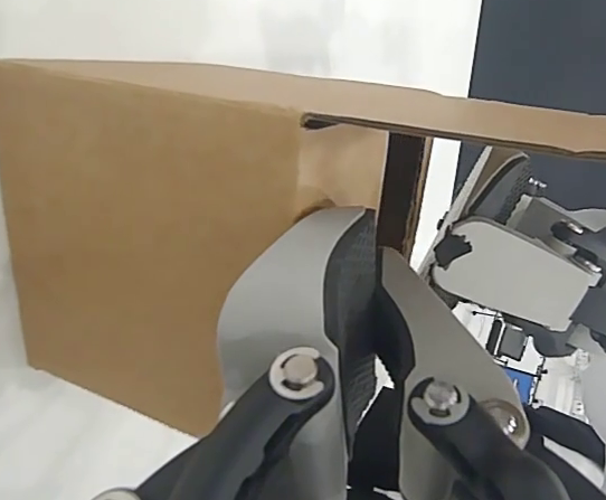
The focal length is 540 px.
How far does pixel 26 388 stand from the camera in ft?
0.514

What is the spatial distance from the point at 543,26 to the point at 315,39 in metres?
0.885

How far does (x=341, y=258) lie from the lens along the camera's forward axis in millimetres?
104

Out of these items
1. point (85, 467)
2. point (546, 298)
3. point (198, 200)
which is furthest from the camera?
point (85, 467)

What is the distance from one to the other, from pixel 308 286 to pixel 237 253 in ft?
0.092

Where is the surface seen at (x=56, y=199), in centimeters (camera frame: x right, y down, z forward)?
(-5.7, -1.2, 13.1)

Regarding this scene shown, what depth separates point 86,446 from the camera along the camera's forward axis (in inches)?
7.16

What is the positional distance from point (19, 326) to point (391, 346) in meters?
0.103

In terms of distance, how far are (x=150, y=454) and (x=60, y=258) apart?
0.357 feet

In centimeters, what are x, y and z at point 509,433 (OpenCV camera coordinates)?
(3.2, 2.9, 8.1)

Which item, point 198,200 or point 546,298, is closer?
point 198,200

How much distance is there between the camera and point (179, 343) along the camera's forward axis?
132 millimetres

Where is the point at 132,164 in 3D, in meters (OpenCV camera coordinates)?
(-0.037, -0.018, 0.120)

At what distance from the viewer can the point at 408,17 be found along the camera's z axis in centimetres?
34.6

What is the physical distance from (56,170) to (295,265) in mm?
66

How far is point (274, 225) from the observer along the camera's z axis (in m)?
0.113

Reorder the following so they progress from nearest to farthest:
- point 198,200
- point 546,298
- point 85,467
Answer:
1. point 198,200
2. point 546,298
3. point 85,467

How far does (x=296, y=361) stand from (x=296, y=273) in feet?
0.062

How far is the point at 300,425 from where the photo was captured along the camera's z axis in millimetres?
79

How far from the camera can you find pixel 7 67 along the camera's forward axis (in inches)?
4.91

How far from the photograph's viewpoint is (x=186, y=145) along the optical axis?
4.48 inches
